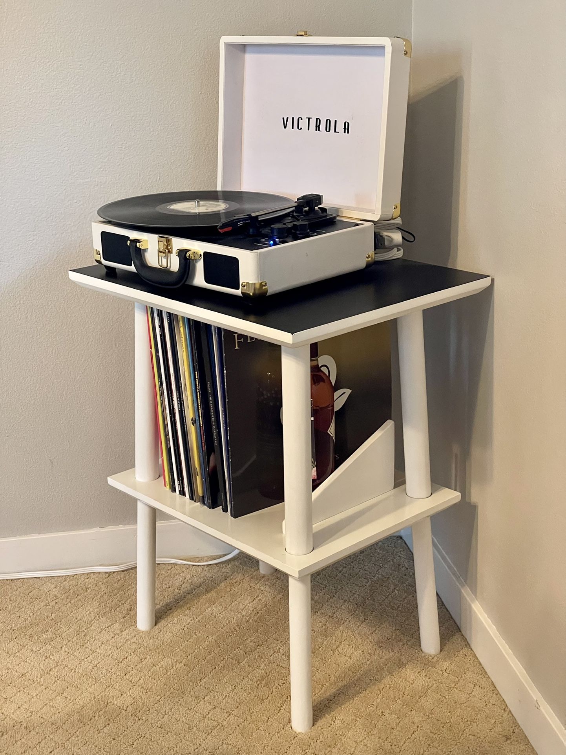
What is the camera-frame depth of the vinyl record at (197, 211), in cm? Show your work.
Edge pixels: (100, 208), (293, 207)
True size across the line of sight ≈ 27.8 cm
Size in pixels = √((293 − 100)² + (208 − 207)²) = 193 px
Focal length ≈ 740 px
Depth = focal length × true size / size in pixels = 740 × 27.8 / 193 = 106.6 cm
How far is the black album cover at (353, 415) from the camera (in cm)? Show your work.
Edge pixels: (236, 333), (236, 518)
True size across the line of sight ≈ 27.7 cm
Size in pixels = 518 − 333 = 185 px
Depth = focal length × true size / size in pixels = 740 × 27.7 / 185 = 110.8 cm
